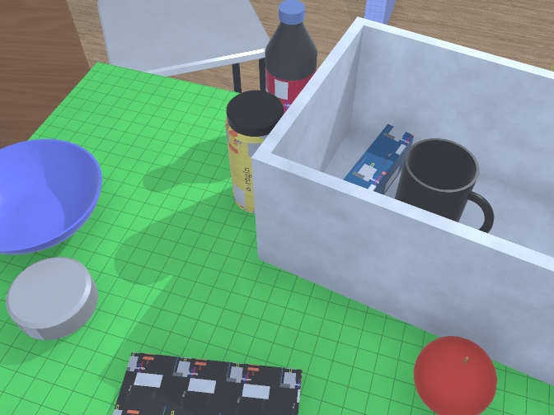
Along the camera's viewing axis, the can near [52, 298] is 554 mm out.
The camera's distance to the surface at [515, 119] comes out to 613 mm.
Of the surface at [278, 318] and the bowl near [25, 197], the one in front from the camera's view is the surface at [278, 318].
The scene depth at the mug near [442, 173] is 631 mm.
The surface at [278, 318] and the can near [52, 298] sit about 233 mm from each other.
